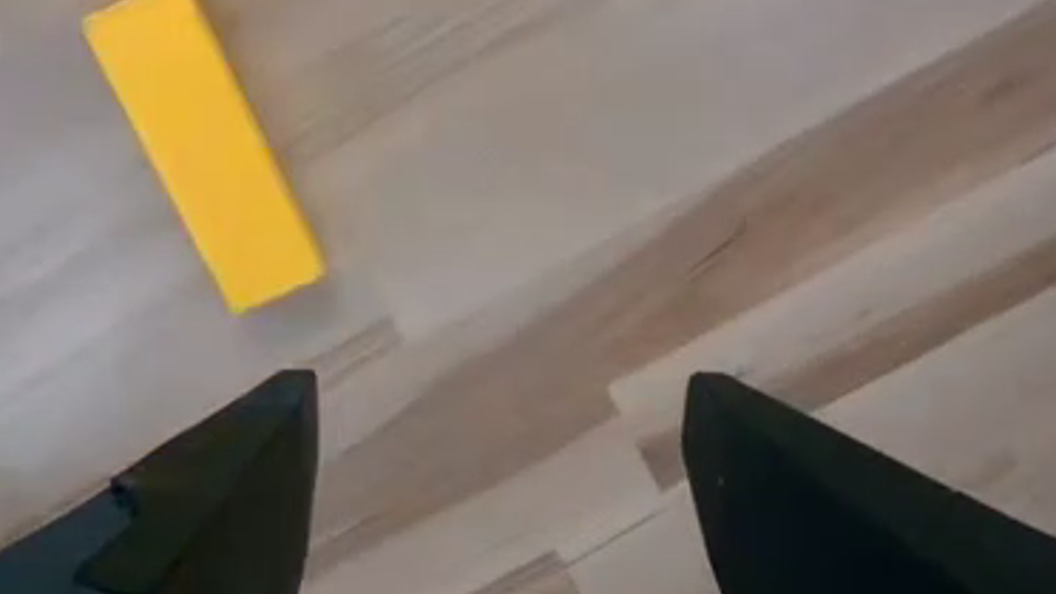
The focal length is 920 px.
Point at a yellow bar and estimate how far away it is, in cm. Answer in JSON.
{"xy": [202, 143], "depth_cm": 24.9}
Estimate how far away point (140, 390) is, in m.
0.278
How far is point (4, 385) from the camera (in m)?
0.274
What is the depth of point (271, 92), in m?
0.257
